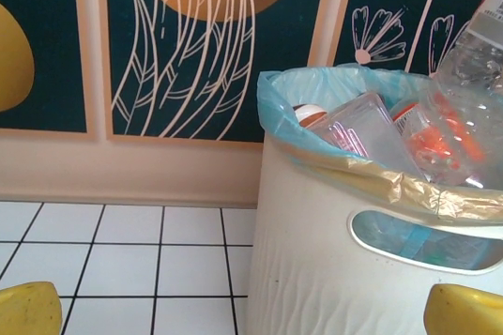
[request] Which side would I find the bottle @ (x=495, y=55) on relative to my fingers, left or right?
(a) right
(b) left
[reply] a
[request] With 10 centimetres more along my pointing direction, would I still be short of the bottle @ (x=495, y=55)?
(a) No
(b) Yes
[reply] b
